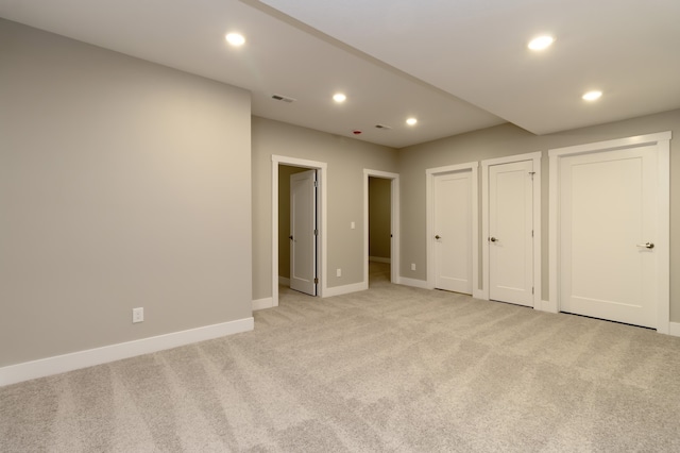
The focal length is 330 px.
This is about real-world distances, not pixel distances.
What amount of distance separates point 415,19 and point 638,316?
4.23 metres

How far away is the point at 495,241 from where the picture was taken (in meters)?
5.04

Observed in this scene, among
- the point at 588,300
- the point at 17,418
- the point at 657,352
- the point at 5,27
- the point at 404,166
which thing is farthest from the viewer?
the point at 404,166

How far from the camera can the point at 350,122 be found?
4.80 meters

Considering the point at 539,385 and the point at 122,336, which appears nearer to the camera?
the point at 539,385

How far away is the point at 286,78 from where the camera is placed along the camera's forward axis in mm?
3330

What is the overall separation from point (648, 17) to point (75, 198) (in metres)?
4.25

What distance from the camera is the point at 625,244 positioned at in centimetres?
393

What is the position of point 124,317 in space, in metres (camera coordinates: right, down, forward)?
(-1.92, 0.81, 2.93)

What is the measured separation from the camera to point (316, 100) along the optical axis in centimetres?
391

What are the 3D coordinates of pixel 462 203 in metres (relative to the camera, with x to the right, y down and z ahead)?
(2.04, -0.38, 5.47)

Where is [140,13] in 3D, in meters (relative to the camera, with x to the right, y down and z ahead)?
(-1.41, -1.51, 2.33)

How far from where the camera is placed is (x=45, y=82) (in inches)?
102

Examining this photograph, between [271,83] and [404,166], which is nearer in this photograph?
[271,83]

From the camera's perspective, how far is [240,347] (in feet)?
10.4

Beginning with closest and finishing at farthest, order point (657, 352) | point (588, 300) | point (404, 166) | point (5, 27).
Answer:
point (5, 27), point (657, 352), point (588, 300), point (404, 166)

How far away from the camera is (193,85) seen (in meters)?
3.31

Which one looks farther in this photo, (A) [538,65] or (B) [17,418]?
(A) [538,65]

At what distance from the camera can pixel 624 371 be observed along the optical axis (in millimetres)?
2672

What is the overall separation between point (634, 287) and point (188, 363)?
4.91 m

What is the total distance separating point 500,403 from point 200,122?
3541 mm

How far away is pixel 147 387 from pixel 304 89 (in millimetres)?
3100

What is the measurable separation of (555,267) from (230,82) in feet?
15.3
